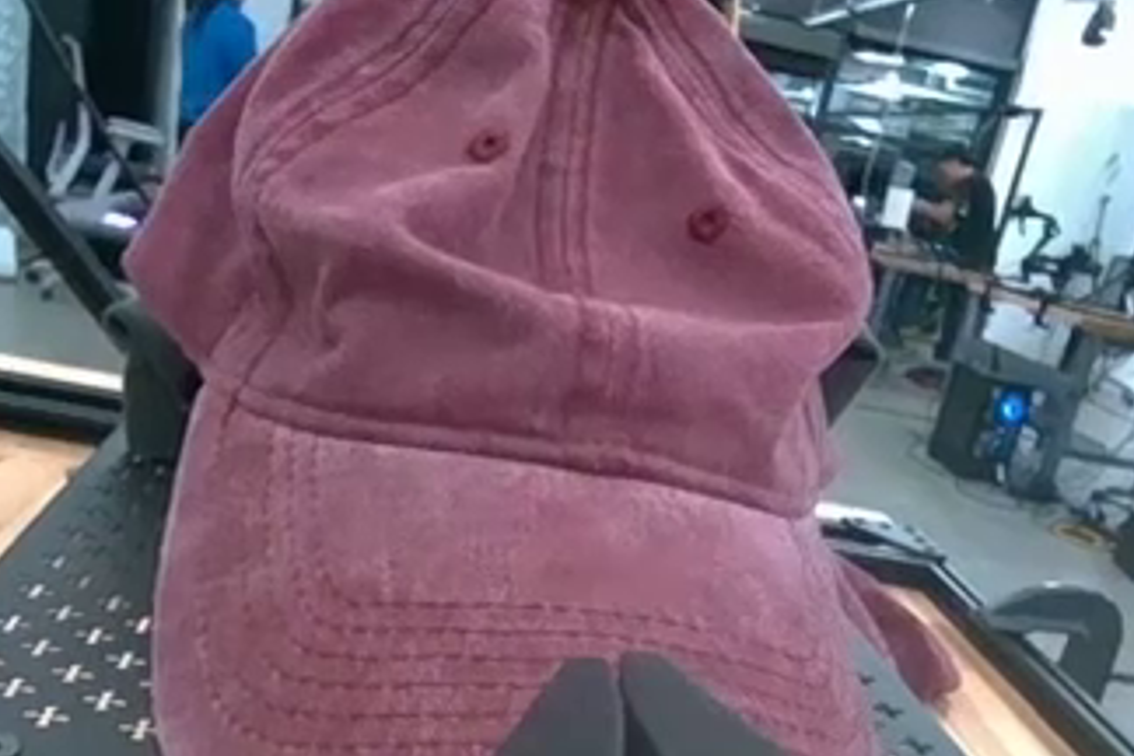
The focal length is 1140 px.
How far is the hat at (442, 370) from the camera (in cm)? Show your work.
Actual span ~ 13.2 cm
Opposite edges: (204, 384), (840, 347)
Span in the image = sqrt((840 - 204)**2 + (384 - 347)**2) = 637 px
Depth = focal length * actual span / span in the image = 1140 * 13.2 / 637 = 23.6 cm
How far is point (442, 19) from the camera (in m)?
0.247
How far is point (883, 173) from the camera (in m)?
5.530
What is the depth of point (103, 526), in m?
0.278
